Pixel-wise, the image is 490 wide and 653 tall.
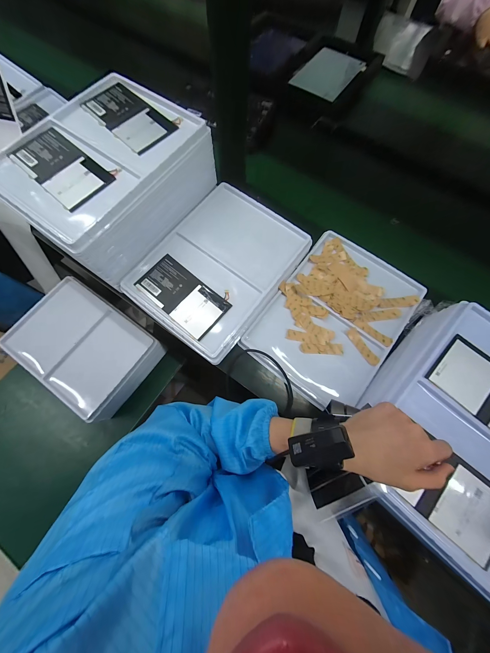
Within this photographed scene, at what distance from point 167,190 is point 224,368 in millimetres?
348

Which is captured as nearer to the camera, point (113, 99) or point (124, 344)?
point (113, 99)

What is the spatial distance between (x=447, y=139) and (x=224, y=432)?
1626 millimetres

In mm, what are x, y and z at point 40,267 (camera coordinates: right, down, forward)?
(-542, -158, 601)

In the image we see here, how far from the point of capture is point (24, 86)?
0.651m

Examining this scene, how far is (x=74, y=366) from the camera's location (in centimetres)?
58.4

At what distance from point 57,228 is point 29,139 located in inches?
8.29

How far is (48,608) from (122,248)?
0.429m

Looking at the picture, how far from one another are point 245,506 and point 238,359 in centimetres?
24.1

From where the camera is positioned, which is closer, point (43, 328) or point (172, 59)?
point (43, 328)

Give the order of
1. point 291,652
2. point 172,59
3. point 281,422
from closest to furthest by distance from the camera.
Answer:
point 291,652 → point 281,422 → point 172,59

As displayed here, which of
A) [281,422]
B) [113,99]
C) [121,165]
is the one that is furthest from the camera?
[113,99]

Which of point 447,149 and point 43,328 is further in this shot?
point 447,149

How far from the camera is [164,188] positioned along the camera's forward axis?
409 mm

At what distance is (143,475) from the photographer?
23.7 cm

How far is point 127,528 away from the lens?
0.169 m

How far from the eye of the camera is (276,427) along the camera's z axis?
0.320 metres

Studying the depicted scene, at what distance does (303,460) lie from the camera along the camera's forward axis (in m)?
0.264

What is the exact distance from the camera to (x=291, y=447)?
0.274 m

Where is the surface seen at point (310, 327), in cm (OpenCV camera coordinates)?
(13.0, 0.3, 45.2)

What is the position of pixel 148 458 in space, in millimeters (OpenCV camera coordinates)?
(-112, 153, 264)

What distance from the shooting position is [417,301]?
18.02 inches

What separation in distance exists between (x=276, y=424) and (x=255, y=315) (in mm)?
200
